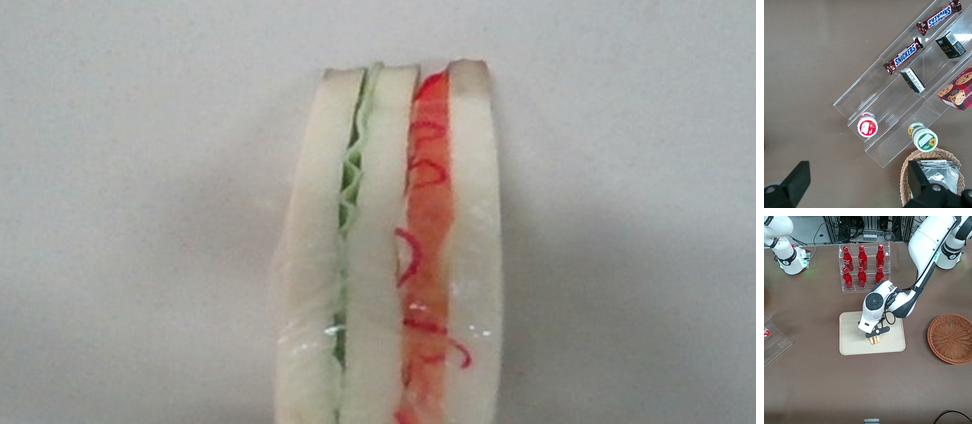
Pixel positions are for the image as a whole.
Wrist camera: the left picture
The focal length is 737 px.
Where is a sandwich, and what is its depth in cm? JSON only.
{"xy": [389, 343], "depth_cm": 15.0}
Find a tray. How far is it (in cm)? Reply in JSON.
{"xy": [67, 175], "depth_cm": 21.1}
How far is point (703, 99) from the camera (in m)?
0.211
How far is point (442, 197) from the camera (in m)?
0.167
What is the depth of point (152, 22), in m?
0.201
